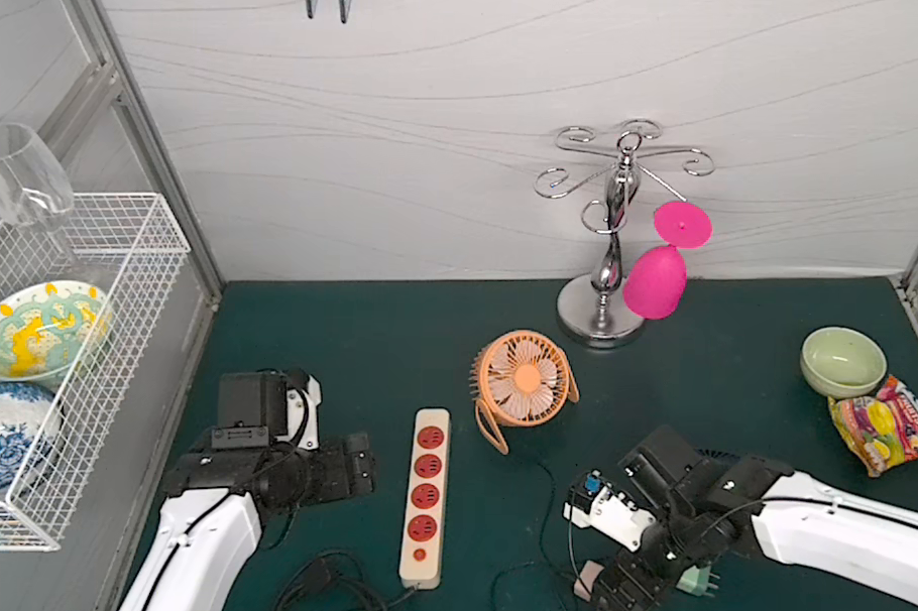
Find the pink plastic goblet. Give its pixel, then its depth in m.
(655, 287), 1.017 m
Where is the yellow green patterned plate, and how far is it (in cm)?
(44, 329), 72.3 cm
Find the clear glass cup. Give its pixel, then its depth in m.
(7, 157), 0.648 m
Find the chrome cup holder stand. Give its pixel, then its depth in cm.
(596, 311), 118.9 cm
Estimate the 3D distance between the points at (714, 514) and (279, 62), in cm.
79.8
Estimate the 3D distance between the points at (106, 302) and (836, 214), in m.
1.024
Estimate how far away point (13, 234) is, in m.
0.750
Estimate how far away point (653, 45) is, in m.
0.954
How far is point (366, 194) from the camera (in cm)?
110.7
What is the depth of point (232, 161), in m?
1.084
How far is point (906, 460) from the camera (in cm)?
99.7
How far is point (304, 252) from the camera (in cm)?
122.0
